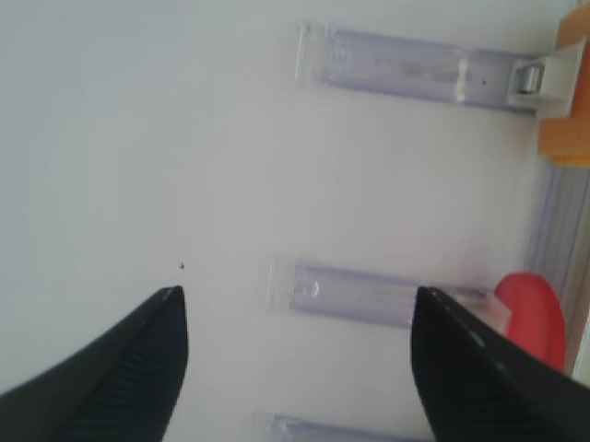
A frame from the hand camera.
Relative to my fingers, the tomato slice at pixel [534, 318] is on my right.
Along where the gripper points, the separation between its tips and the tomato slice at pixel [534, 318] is 10 centimeters.
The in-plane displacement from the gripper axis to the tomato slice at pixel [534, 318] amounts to 13 centimeters to the right and 7 centimeters down.
